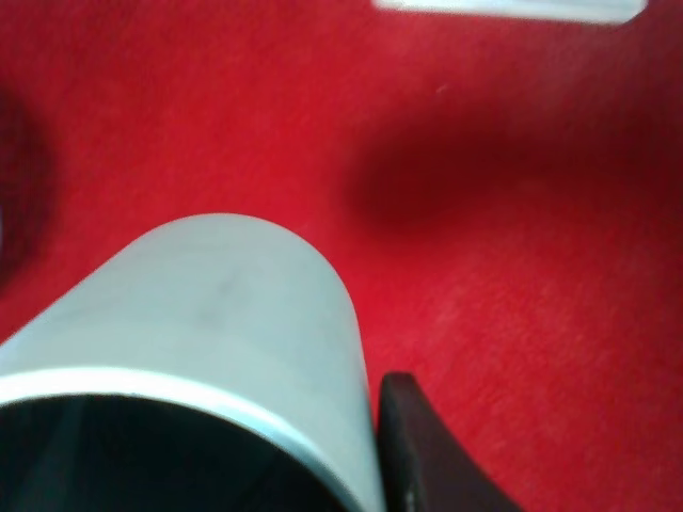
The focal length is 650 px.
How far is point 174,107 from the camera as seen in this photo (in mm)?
308

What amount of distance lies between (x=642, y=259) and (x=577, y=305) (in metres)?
0.038

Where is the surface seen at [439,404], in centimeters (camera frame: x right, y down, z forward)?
(4.8, 7.4, 31.7)

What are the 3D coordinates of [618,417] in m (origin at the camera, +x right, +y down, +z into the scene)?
(0.135, 0.080, 0.319)

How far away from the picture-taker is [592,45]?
12.25 inches

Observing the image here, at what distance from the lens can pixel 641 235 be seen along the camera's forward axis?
12.39 inches

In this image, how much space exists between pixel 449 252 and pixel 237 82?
129 mm

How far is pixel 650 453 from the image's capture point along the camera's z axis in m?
0.320

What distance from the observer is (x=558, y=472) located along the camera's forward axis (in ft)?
1.053

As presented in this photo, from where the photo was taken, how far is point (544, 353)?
0.318m

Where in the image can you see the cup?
(215, 320)

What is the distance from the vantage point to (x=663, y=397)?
318 mm

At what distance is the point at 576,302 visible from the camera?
1.038ft

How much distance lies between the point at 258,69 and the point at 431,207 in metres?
0.105
